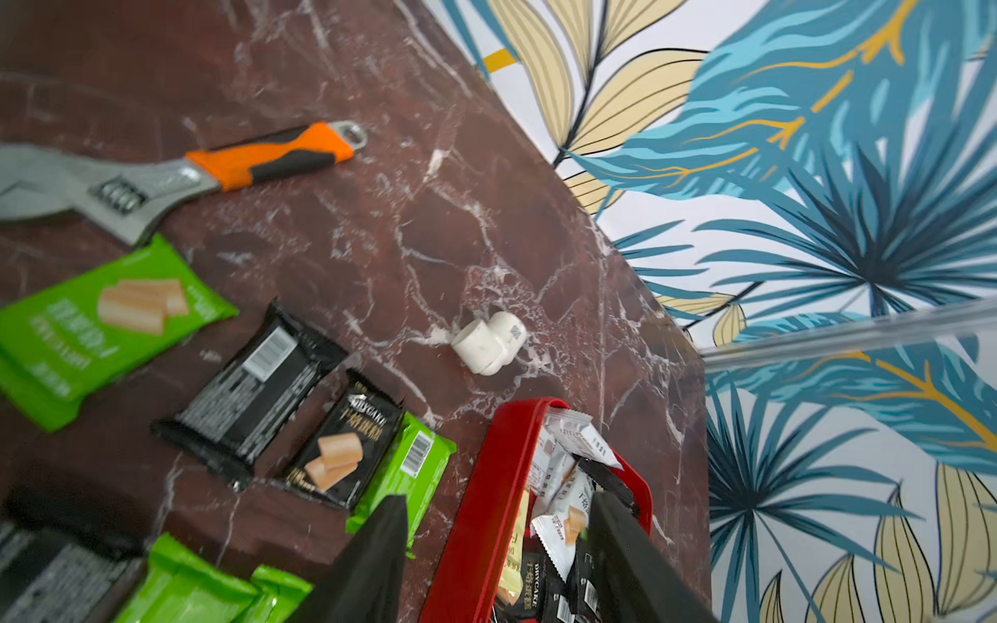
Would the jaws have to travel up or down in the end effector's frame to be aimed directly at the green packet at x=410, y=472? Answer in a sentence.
To aim directly at the green packet at x=410, y=472, the end effector must shift, in its own frame, down.
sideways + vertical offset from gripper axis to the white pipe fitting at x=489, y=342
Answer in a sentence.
The sideways and vertical offset from the gripper's axis to the white pipe fitting at x=489, y=342 is 0.006 m left and 0.067 m down.
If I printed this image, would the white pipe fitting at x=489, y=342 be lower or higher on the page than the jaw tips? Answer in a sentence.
In the image, the white pipe fitting at x=489, y=342 appears higher than the jaw tips.
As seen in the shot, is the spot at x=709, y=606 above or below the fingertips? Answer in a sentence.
In the shot, the spot at x=709, y=606 is below the fingertips.
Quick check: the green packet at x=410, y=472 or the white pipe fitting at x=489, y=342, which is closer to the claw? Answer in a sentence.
Of the green packet at x=410, y=472 and the white pipe fitting at x=489, y=342, the one closer to the gripper's fingertips is the green packet.
